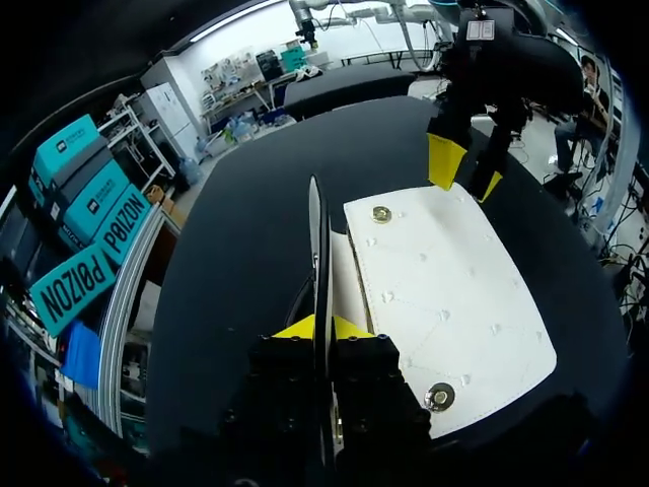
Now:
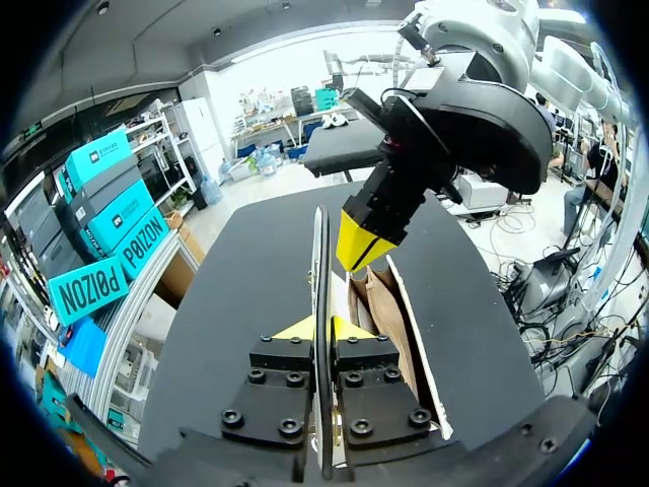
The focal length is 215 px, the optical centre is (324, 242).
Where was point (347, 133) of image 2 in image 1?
[324, 79]
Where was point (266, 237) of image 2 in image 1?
[258, 170]
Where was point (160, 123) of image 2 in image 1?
[127, 116]
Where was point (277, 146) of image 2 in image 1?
[250, 114]
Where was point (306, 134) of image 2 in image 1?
[279, 96]
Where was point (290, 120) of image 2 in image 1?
[260, 86]
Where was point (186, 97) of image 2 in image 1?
[149, 86]
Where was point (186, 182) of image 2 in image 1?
[163, 168]
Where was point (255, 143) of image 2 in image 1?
[227, 116]
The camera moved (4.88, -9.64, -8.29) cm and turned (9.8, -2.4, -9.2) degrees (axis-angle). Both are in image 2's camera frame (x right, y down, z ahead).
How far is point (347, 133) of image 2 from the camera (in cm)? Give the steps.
Match in image 1: (324, 79)
Lens distortion: too large to triangulate
Depth by eye ≈ 147.3 cm
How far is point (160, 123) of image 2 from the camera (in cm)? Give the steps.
Match in image 1: (127, 116)
Lens distortion: too large to triangulate
Depth by eye ≈ 236.4 cm
